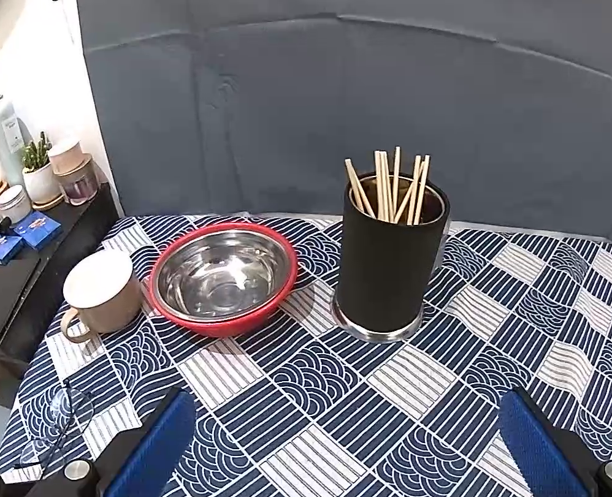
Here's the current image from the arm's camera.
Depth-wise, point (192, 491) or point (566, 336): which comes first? Looks like point (192, 491).
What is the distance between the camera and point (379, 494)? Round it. 29 cm or so.
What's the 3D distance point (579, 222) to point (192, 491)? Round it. Around 73 cm, point to point.
